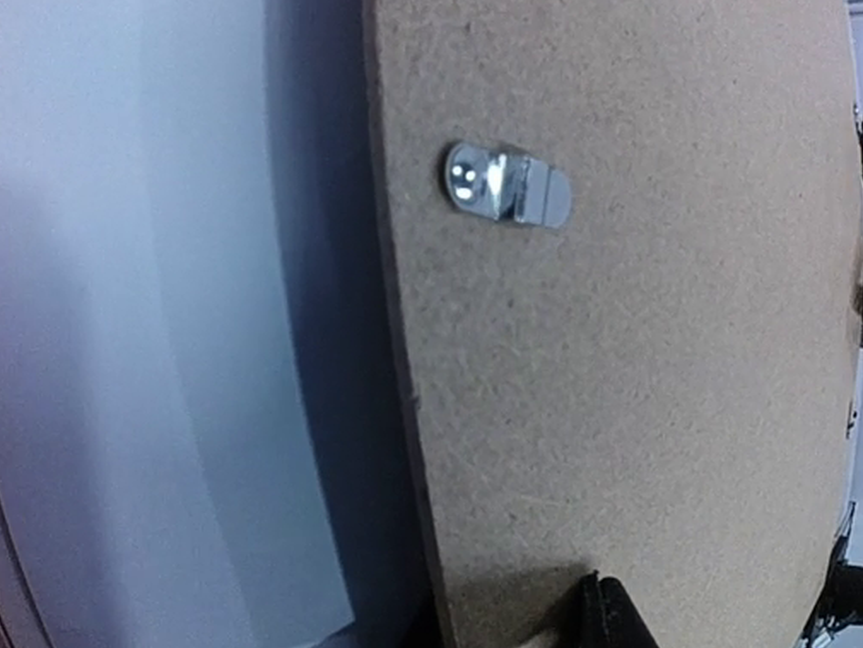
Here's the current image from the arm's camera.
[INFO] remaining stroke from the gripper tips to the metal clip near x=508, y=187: 25 millimeters
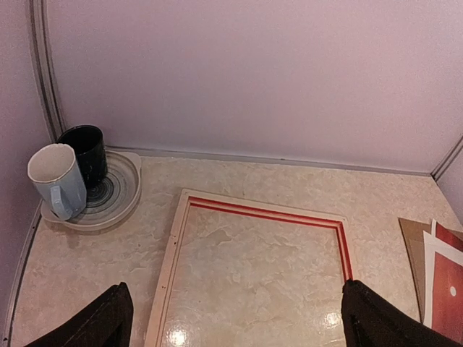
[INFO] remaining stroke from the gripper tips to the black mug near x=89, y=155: 293 millimeters
